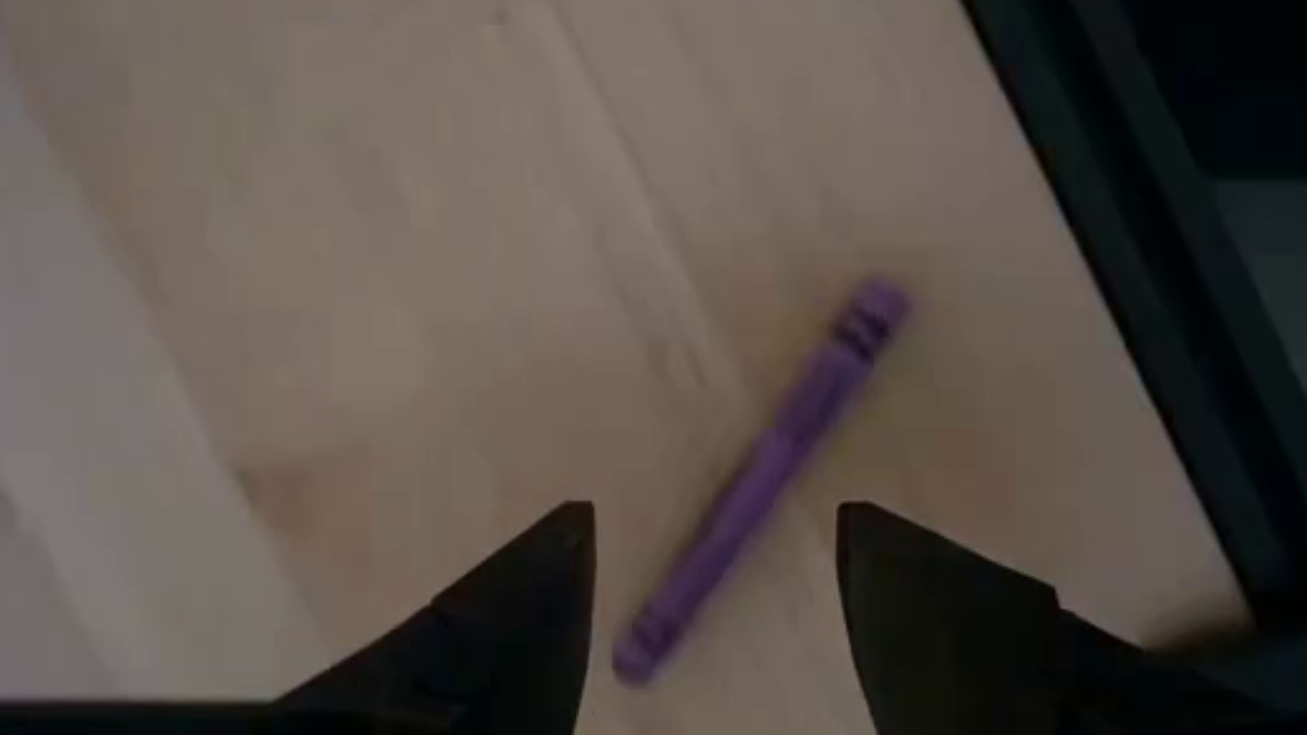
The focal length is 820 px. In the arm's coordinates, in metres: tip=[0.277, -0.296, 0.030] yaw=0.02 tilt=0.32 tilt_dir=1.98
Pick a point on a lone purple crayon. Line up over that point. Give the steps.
Lone purple crayon: at (761, 479)
Going straight down, the gripper lands at: (741, 508)
Offset right in the image: about 0.003 m
Offset up in the image: about 0.005 m
Image right, in the arm's axes = (cos(yaw), sin(yaw)) = (cos(0.02), sin(0.02)) = (1.000, 0.020)
Image up, in the arm's axes = (-sin(yaw), cos(yaw)) = (-0.020, 1.000)
Move = offset right * image right + offset up * image up = 0.003 * (1.000, 0.020) + 0.005 * (-0.020, 1.000) = (0.003, 0.005) m
Target = tip + move = (0.277, -0.296) + (0.003, 0.005) = (0.280, -0.291) m
Length of the move = sqrt(0.003^2 + 0.005^2) = 0.006 m
Lined up already (within 0.02 m)? 0.006 < 0.02, so yes
